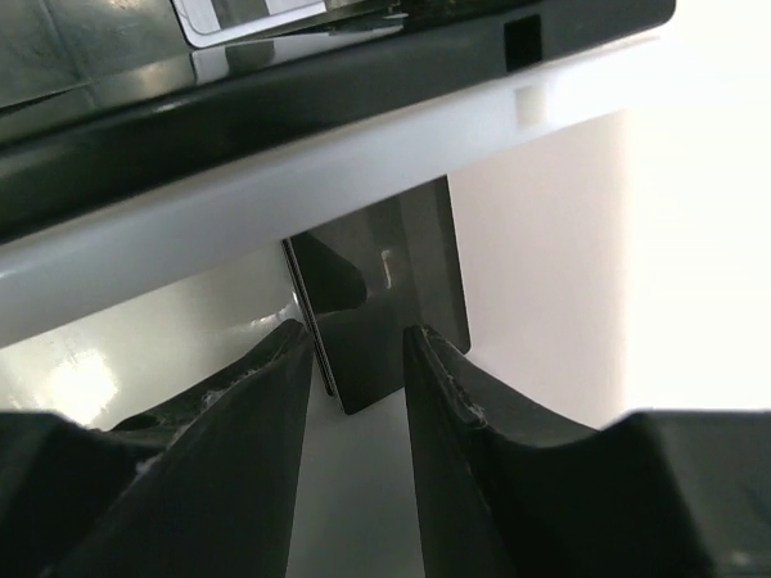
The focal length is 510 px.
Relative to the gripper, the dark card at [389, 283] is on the right.
